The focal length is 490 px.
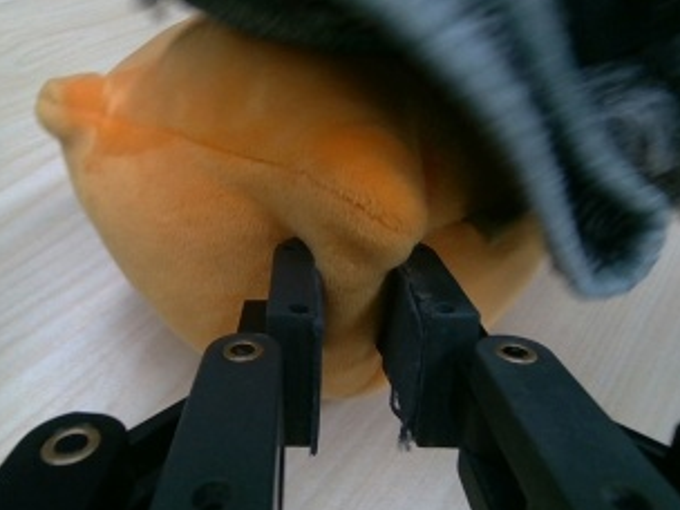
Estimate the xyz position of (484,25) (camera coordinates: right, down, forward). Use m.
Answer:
(0.021, -0.034, 0.073)

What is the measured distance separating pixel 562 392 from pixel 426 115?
0.072m

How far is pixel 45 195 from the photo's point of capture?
188 millimetres

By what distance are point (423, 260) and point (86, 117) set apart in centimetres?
7.8

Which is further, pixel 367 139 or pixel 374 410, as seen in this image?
pixel 374 410

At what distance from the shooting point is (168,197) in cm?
9.7

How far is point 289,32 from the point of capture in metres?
0.098

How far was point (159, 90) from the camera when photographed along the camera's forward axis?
9.4cm

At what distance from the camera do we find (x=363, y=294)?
9.5 centimetres

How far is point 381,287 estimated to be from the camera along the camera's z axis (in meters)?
0.095

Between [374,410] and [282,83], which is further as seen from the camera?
[374,410]

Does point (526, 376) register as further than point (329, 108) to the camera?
No

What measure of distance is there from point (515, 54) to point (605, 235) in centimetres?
3.5

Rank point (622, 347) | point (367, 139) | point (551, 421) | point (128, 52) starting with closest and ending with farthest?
1. point (551, 421)
2. point (367, 139)
3. point (622, 347)
4. point (128, 52)

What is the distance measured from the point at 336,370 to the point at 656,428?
15.3 centimetres

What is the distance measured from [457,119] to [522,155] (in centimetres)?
4.2

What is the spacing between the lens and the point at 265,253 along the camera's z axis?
0.100 meters

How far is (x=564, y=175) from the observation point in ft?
0.272

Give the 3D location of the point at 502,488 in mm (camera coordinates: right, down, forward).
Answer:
(22, 32, 68)

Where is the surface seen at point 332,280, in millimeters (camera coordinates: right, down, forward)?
(-2, 5, 93)

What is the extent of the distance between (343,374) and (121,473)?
58 millimetres

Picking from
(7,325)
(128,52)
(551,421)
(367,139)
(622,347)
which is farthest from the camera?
(128,52)

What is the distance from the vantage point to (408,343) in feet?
0.272
